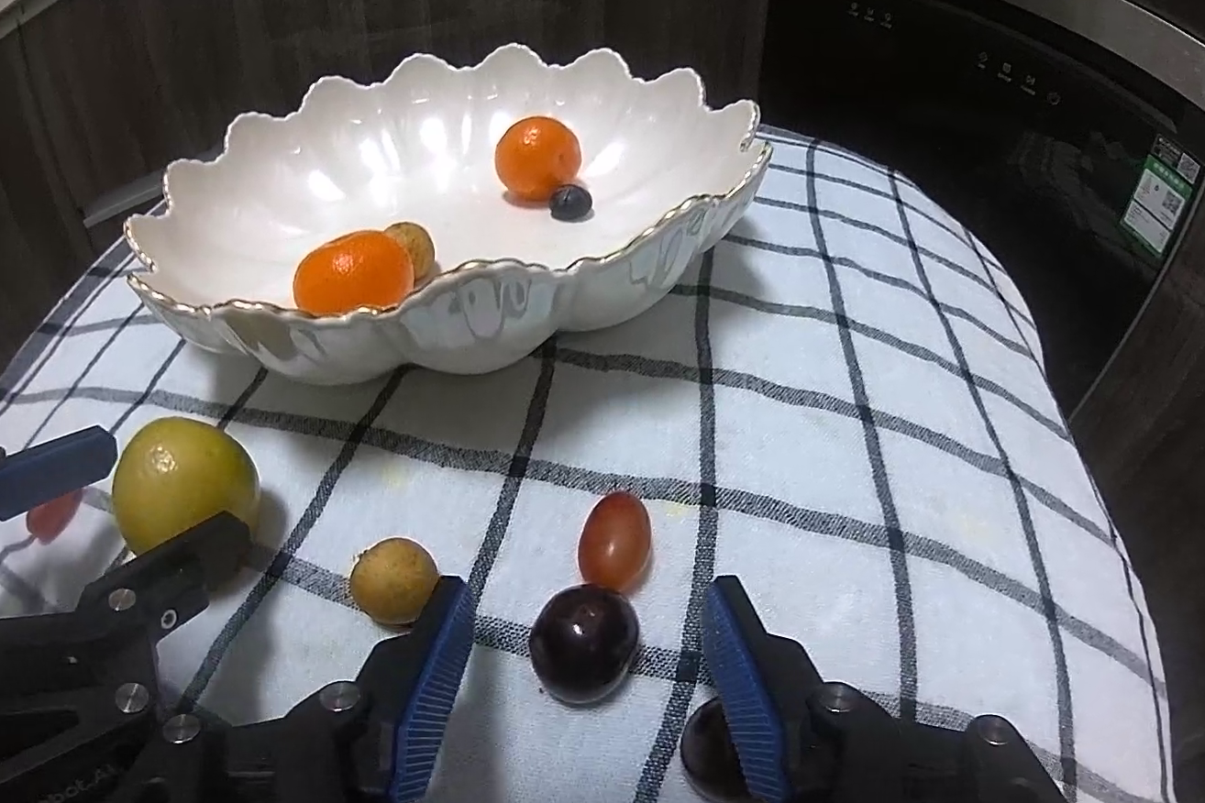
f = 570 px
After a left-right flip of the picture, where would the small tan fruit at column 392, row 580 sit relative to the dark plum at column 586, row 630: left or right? right
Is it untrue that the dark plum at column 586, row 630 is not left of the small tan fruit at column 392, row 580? no
